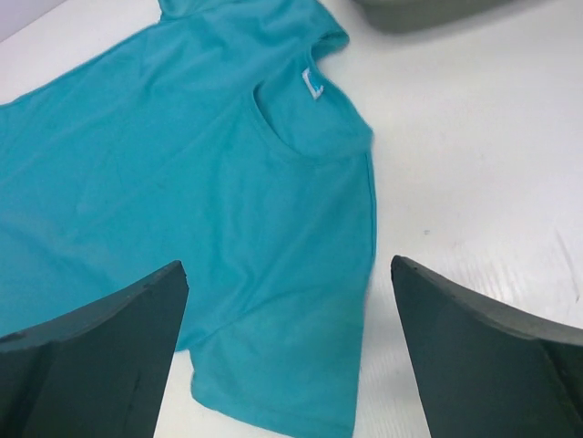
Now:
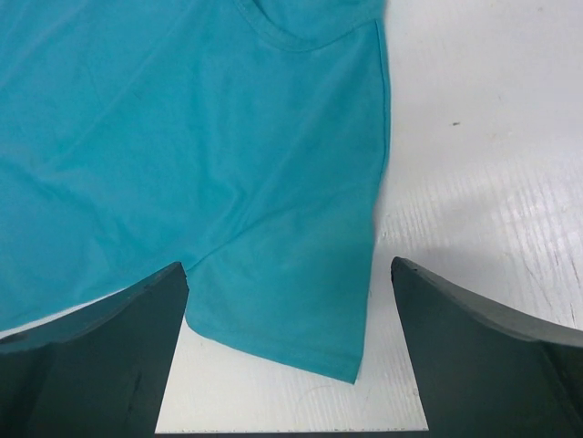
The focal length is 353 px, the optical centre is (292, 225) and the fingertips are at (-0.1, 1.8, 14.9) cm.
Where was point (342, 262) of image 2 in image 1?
[338, 340]
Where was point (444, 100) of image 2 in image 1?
[417, 215]
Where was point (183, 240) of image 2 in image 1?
[194, 315]
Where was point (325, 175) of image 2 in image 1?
[324, 266]
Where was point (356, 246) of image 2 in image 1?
[350, 327]
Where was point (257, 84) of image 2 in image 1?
[268, 187]
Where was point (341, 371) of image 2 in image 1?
out of view
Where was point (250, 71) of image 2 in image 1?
[263, 177]
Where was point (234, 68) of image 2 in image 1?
[249, 173]
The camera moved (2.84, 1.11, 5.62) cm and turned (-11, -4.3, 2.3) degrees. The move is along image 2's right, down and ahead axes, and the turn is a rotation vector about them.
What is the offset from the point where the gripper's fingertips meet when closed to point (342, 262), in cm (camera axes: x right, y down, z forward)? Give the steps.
Match in image 1: (338, 340)
Lens distortion: small
Without the rotation = (338, 340) rotated by (11, 4.3, -2.3) degrees = (366, 267)
Parallax in x = 366 - 342 = 24 px
Pixels from centre = 366 - 292 = 74 px
Depth = (focal length * move right - pixels from centre * move ahead) / parallax = (353 * 2.84 - 74 * 5.62) / 24 = (1002.52 - 415.88) / 24 = 586.64 / 24 = 24.4 cm
Right of the camera = (x - centre x) * depth / focal length = (342 - 292) * 24.4 / 353 = 3.5 cm
Down from the camera = (y - centre y) * depth / focal length = (262 - 225) * 24.4 / 353 = 2.6 cm
Offset = (right, down, depth) - fingertips = (3.5, 2.6, 24.4) - (-0.1, 1.8, 14.9) = (3.6, 0.8, 9.5) cm
Would the fingertips close on that exact spot? no
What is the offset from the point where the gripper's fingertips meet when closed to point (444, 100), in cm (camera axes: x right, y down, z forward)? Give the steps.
Match in image 1: (417, 215)
Lens distortion: small
Without the rotation = (417, 215) rotated by (11, 4.3, -2.3) degrees = (450, 139)
Parallax in y = 139 - 100 = 39 px
Pixels from centre = 139 - 225 = -86 px
Depth = (focal length * move down - pixels from centre * move ahead) / parallax = (353 * 1.11 - (-86) * 5.62) / 39 = (391.83 - (-483.32)) / 39 = 875.15 / 39 = 22.4 cm
Right of the camera ≈ 9.8 cm
Down from the camera ≈ -8.0 cm
Offset = (right, down, depth) - fingertips = (9.8, -8.0, 22.4) - (-0.1, 1.8, 14.9) = (9.9, -9.8, 7.5) cm
Would the fingertips close on that exact spot? no
